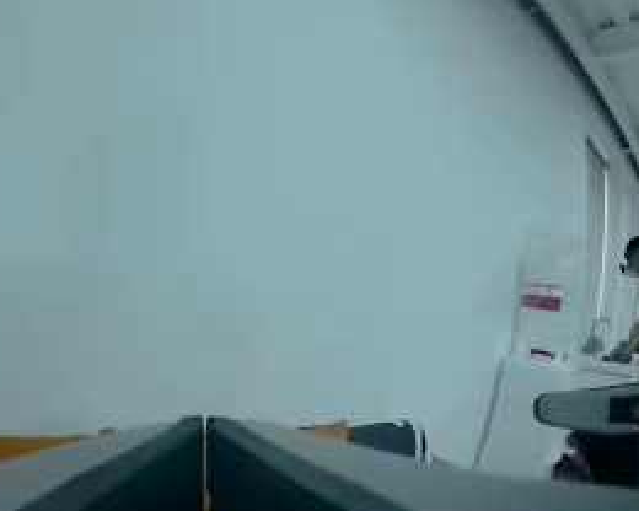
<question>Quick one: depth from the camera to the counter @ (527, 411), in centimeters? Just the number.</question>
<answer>144.1</answer>
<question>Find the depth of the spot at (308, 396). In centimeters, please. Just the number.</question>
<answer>92.4</answer>
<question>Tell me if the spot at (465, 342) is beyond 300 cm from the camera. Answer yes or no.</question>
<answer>no</answer>
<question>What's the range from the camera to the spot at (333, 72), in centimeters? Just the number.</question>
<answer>93.0</answer>
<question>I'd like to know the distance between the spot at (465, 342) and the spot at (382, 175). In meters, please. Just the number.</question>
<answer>0.714</answer>
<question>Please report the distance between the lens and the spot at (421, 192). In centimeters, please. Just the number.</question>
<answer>116.1</answer>
